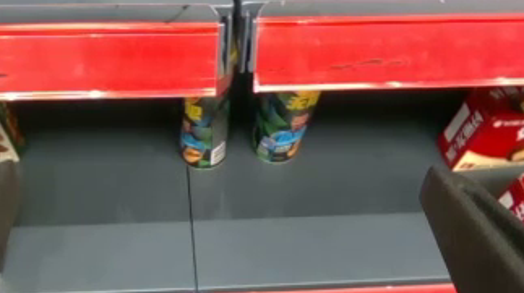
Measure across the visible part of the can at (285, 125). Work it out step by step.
Actual size ≈ 6.3 cm
Endpoints: (255, 121), (306, 129)
Size in pixels = √((306 − 255)² + (129 − 121)²) = 52 px
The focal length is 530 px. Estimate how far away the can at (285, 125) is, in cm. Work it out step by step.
Distance from the camera = focal length × actual size / size in pixels = 530 × 6.3 / 52 = 64.2 cm
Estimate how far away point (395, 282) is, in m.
0.61
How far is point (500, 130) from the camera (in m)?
0.58
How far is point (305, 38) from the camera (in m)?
0.28
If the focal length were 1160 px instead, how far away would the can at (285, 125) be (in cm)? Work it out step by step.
Distance from the camera = focal length × actual size / size in pixels = 1160 × 6.3 / 52 = 140.5 cm
